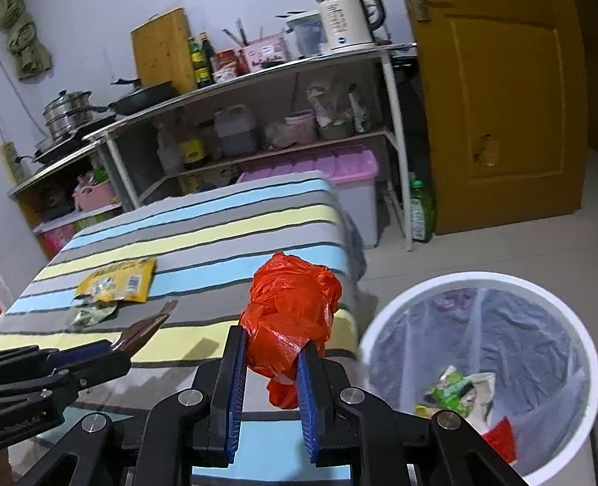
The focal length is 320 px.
Pixel (x=78, y=412) is at a depth of 203 millimeters.
The distance from the camera to pixel (x=106, y=396) is 219 millimeters.
From the lens, pixel (x=263, y=432) is about 179 millimeters away.
Pixel (x=427, y=187) lies at roughly 1121 millimeters from the camera.
Pixel (x=297, y=163) appears at a camera distance of 1237 millimeters.
